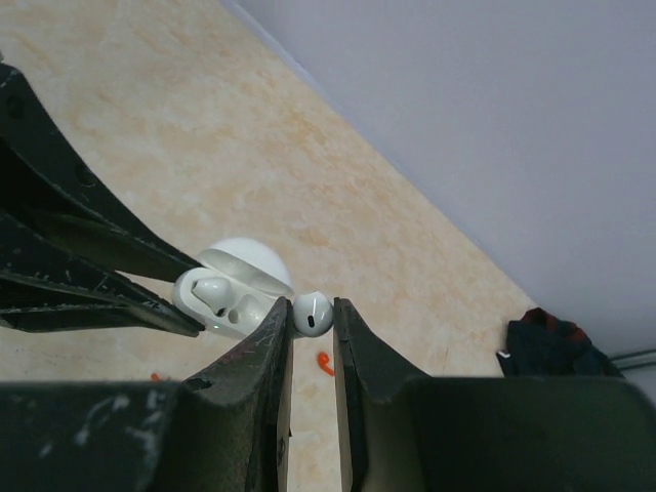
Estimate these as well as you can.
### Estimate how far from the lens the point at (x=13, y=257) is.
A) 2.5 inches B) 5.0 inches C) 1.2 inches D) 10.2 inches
B

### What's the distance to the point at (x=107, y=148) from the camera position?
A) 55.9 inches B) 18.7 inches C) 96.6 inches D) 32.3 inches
B

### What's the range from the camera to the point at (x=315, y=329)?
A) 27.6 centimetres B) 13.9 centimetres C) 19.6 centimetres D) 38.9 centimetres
B

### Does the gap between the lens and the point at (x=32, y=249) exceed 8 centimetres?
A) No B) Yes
B

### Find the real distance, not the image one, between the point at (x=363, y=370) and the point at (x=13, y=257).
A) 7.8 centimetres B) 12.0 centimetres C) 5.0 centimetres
B

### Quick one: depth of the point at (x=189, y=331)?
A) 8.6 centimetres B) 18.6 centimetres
B

